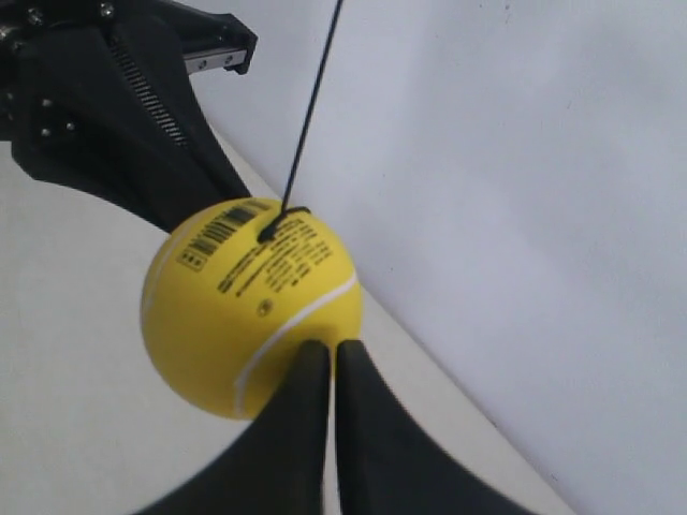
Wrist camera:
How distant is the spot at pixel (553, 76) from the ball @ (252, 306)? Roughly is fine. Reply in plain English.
Around 0.27 m.
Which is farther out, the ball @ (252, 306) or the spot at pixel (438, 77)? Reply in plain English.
The spot at pixel (438, 77) is the farther one.
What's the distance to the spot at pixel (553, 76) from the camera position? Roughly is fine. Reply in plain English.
About 0.31 m from the camera.
